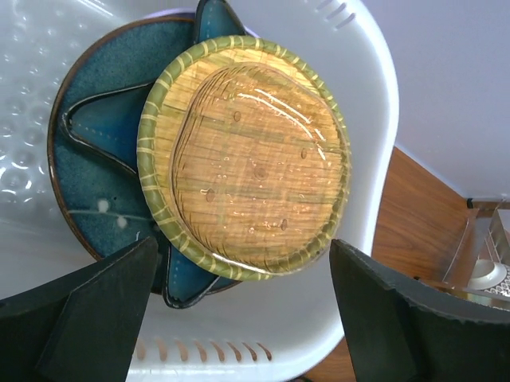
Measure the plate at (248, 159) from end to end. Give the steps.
Physical span ~ 17.4 cm
Endpoints: (230, 36), (257, 279)
Span in the image = sqrt((257 - 230)**2 + (279 - 36)**2) = 244 px
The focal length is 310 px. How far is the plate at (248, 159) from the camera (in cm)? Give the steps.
Depth = focal length * physical span / span in the image = 310 * 17.4 / 244 = 22.1 cm
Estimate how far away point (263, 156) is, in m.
0.244
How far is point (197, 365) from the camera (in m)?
0.168
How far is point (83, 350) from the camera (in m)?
0.085
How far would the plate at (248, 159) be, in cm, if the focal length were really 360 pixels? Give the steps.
Depth = focal length * physical span / span in the image = 360 * 17.4 / 244 = 25.7 cm
